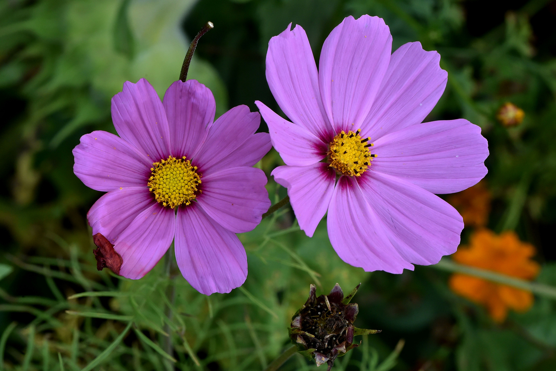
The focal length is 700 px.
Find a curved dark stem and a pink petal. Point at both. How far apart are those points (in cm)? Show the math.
Curved dark stem: pixel (193, 51), depth ≈ 17.6 cm
Pink petal: pixel (353, 69), depth ≈ 20.6 cm
Offset across the image ≈ 4.3 cm
Depth offset = 20.6 - 17.6 = 3.0 cm
Total distance = √(offset across the image² + depth offset²) = √(4.3² + 3.0²) = 5.2 cm
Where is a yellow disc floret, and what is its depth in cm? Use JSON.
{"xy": [174, 181], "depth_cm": 19.3}
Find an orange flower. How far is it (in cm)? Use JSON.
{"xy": [500, 262], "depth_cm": 34.3}
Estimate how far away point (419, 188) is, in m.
0.205
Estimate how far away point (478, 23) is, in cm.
39.4
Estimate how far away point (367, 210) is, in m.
0.202
